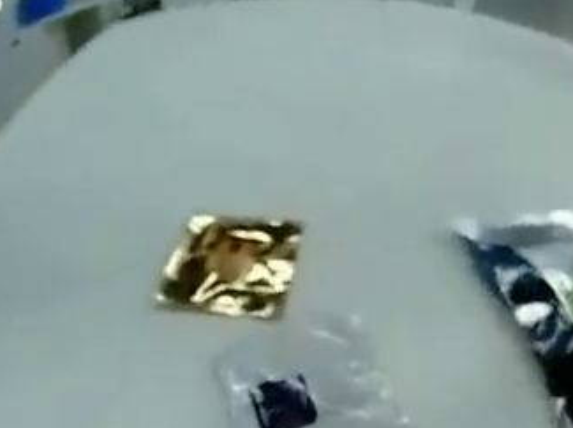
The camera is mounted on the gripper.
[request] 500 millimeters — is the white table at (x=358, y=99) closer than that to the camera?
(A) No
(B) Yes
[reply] B
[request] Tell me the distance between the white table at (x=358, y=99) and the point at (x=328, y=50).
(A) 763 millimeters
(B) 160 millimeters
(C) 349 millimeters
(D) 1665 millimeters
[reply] B
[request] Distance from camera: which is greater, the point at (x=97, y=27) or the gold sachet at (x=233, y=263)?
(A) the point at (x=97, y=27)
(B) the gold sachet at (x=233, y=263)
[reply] A
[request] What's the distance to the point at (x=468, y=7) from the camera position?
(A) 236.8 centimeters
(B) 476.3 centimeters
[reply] A
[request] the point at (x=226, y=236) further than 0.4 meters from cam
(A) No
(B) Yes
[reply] A
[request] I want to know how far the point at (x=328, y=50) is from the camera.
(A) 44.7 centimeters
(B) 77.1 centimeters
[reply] A
